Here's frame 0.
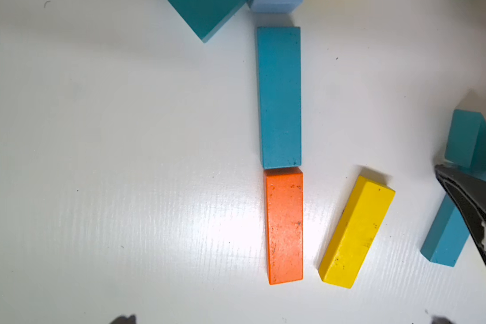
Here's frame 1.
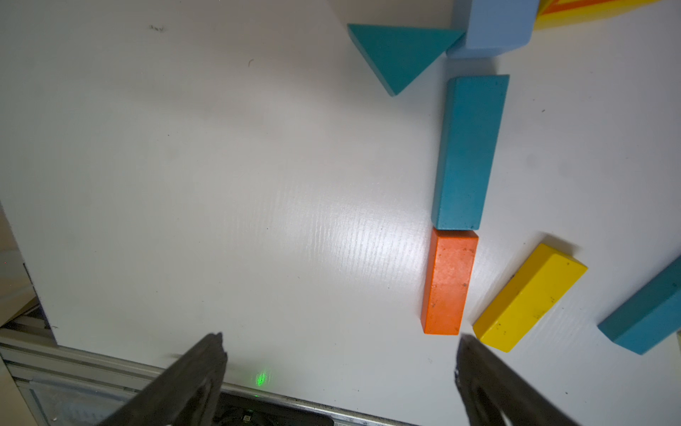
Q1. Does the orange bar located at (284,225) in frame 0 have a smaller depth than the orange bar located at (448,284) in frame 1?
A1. no

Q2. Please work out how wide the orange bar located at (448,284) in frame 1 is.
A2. 32mm

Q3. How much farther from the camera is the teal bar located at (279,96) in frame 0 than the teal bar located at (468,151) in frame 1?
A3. 56mm

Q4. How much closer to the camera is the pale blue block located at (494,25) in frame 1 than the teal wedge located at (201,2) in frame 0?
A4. 55mm

